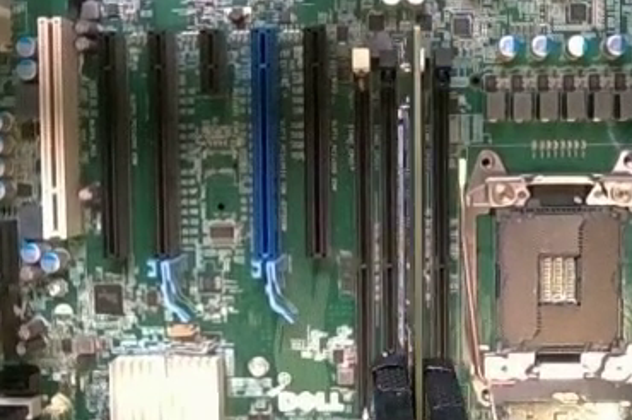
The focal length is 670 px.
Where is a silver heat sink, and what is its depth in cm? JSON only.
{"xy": [163, 405], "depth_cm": 26.7}
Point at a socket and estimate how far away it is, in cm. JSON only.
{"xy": [561, 267], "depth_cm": 26.7}
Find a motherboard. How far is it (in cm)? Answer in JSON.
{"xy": [217, 192], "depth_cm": 27.2}
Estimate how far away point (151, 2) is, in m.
0.270
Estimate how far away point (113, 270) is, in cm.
27.5
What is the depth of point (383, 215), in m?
0.267
